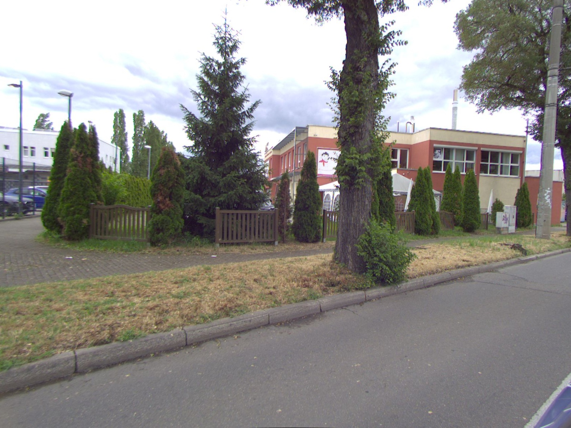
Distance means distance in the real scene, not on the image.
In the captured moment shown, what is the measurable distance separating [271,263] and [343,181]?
2142 millimetres

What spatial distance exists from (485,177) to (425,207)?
48.2 ft

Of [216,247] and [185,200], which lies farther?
[185,200]

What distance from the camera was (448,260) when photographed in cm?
868

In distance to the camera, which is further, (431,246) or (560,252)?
(560,252)

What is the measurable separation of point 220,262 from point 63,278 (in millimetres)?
3031

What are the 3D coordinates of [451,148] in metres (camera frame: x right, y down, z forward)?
(12.77, -4.81, 26.85)

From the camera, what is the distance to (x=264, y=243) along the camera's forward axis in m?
10.6

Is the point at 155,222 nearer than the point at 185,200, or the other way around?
the point at 155,222

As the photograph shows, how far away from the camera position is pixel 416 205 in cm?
1603

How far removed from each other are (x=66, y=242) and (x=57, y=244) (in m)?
0.22

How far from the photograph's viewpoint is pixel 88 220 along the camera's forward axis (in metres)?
10.2

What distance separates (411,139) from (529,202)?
9.44 metres

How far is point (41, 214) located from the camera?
10549 mm

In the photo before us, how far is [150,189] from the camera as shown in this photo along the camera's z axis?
9.52m

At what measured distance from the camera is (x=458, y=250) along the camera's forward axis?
412 inches

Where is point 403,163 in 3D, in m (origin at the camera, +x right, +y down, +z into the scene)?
(9.92, -4.11, 29.44)

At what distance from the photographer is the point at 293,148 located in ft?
107

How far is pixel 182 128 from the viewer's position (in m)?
11.6

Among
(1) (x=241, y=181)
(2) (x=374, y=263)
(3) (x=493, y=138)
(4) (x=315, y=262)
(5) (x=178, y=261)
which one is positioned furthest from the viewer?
(3) (x=493, y=138)

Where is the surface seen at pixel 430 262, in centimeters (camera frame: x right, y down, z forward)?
(344, 110, 831)

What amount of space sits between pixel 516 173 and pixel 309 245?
79.7 feet

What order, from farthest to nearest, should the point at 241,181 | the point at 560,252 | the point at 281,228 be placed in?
the point at 560,252, the point at 281,228, the point at 241,181
